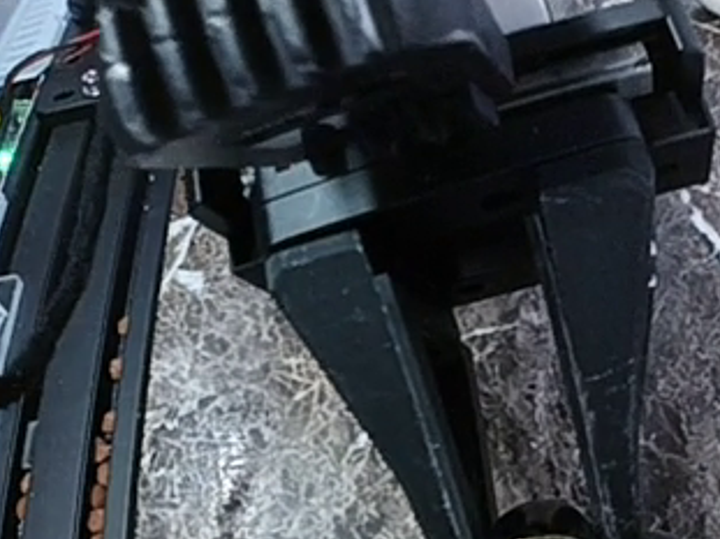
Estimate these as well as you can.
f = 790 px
**Distance, the spot at pixel x=619, y=422 to the spot at pixel x=494, y=271? (in cm) Digits only.**
5.5

**Can you estimate how far the spot at pixel x=501, y=313 is from the spot at pixel x=165, y=537? (in cm) Digits only.**
12.6

**Is the separation between the spot at pixel x=549, y=424 and the camera under 16 cm?**
no

**whats closer to the camera the spot at pixel x=501, y=313 or the spot at pixel x=494, y=271**
spot at pixel x=494, y=271

